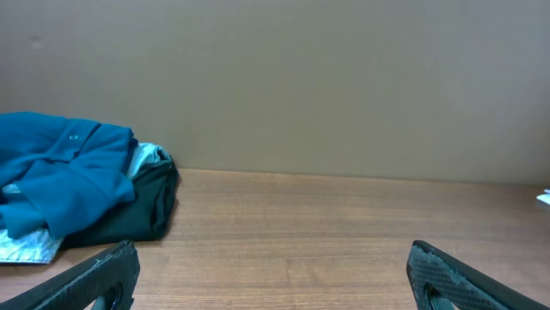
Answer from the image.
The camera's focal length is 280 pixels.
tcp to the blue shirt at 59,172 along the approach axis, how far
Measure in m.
0.265m
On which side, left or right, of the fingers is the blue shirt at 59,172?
left
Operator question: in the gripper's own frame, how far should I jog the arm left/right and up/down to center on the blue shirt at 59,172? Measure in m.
left 0.301m, then down 0.119m
